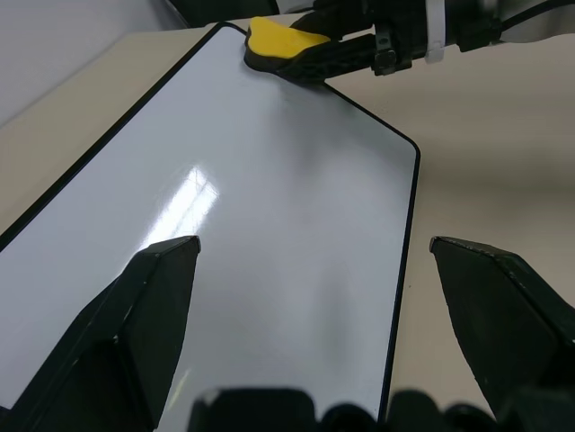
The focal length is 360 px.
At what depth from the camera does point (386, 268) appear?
250mm

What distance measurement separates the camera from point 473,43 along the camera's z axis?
22.2 cm

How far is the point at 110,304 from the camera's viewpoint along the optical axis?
0.208 feet

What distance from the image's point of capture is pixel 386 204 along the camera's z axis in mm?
281

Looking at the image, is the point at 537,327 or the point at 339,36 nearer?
the point at 537,327

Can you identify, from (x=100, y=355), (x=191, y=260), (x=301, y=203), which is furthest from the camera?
(x=301, y=203)

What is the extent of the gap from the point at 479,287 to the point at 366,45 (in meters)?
0.203

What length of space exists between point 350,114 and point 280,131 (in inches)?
3.18

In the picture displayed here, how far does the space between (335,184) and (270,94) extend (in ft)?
0.288

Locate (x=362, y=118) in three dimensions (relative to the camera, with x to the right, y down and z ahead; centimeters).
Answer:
(6.6, -8.9, 31.8)

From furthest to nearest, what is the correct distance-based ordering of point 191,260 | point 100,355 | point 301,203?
point 301,203 > point 191,260 > point 100,355

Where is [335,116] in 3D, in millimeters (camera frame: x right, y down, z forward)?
(40, -87, 303)

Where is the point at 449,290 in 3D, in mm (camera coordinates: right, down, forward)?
(43, 19, 94)

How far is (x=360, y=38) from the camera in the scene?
23.7 centimetres

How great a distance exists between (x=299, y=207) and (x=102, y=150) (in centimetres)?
12.5

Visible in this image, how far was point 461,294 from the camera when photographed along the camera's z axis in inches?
3.43

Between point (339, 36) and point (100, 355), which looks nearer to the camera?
point (100, 355)

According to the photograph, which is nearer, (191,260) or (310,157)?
(191,260)

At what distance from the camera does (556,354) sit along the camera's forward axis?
60 millimetres

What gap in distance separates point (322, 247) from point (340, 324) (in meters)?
0.051

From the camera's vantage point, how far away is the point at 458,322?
8.8 centimetres

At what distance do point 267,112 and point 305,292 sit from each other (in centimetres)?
13.9

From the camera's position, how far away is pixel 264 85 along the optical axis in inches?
11.02
